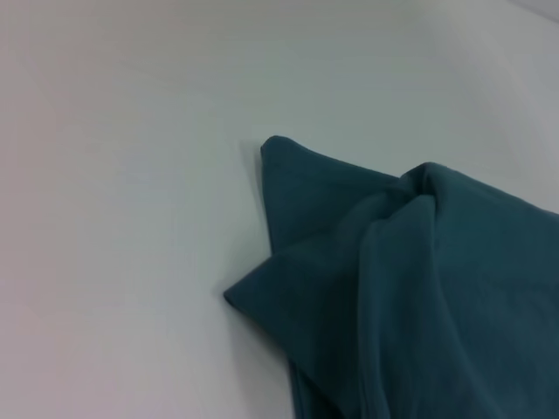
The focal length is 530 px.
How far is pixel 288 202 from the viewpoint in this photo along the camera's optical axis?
0.967ft

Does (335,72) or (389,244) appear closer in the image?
(389,244)

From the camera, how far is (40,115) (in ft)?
0.87

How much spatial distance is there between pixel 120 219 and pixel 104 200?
13 mm

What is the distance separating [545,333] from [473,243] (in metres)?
0.05

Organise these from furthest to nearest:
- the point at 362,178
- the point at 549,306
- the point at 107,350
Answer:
the point at 362,178
the point at 549,306
the point at 107,350

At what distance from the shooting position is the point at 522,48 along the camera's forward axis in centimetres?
78.1

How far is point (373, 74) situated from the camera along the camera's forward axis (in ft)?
1.59

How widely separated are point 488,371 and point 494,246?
0.277ft

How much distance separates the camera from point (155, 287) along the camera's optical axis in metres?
0.22

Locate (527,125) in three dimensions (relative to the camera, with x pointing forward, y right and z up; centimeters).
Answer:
(55.8, 26.4, 9.2)

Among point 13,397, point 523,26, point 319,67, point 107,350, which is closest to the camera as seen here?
point 13,397

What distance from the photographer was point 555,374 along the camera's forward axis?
0.784ft

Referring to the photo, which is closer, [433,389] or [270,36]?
[433,389]

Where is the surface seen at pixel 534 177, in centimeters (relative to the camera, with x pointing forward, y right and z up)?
(47.0, 22.7, 3.1)

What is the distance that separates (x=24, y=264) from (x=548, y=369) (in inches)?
8.88

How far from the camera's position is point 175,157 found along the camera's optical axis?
28.7 cm

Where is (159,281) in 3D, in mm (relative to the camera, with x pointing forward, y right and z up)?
(226, -49, -29)

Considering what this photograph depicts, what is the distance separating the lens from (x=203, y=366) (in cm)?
20.7

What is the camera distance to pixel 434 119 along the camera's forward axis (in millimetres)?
470

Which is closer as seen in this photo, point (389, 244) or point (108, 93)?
point (389, 244)

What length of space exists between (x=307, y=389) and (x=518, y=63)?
2.114ft

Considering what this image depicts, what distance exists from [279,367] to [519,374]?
0.337 feet
